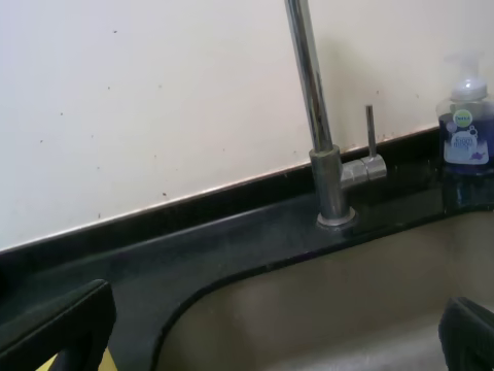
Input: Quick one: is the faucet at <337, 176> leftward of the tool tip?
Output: No
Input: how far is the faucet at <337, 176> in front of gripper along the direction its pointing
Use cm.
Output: 31.0 centimeters
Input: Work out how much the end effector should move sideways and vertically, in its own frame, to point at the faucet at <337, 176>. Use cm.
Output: 6.8 centimeters right / 11.0 centimeters down
